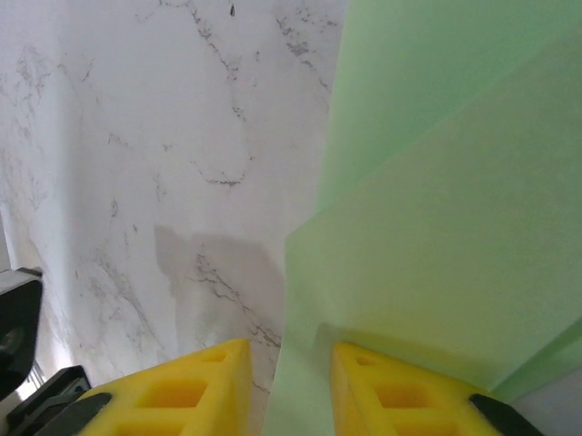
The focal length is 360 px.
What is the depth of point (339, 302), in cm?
8.8
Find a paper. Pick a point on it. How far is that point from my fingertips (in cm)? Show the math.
Where the fingertips would meet: pixel (293, 359), depth ≈ 9.3 cm
Paper: pixel (443, 267), depth ≈ 7.1 cm
Forward = object depth − fingertip depth = 7.1 − 9.3 = -2.2 cm
Right of the fingertips ≈ 3.0 cm
Down from the fingertips ≈ -2.7 cm
Straight-line distance = √(forward² + right² + down²) = √((-2.2)² + 3.0² + (-2.7)²) = 4.6 cm
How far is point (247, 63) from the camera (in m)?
0.100
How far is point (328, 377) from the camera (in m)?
0.099
